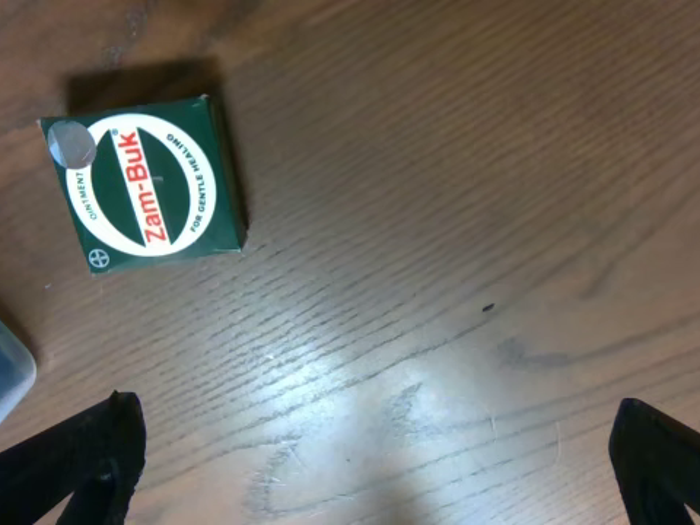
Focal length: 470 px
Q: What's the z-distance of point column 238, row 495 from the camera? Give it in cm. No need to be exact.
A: 27 cm or so.
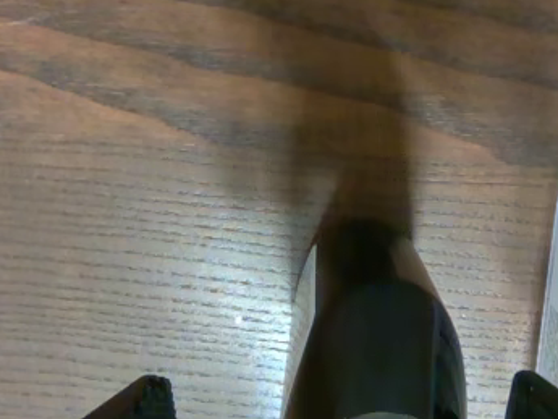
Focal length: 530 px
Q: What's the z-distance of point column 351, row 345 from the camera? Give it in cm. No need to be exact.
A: 9 cm or so.
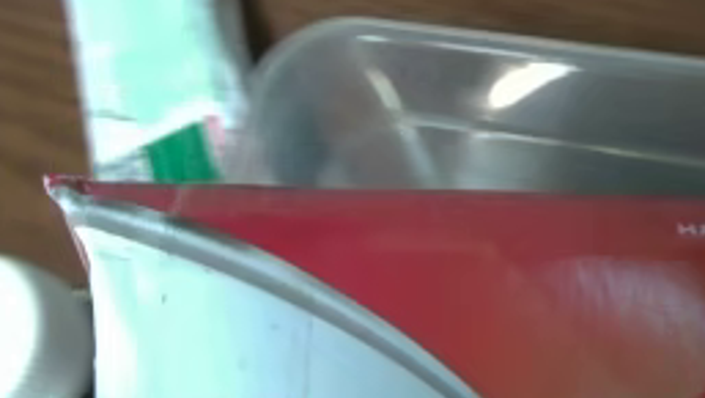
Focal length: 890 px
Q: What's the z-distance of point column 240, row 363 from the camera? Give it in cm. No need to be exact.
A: 7 cm or so.
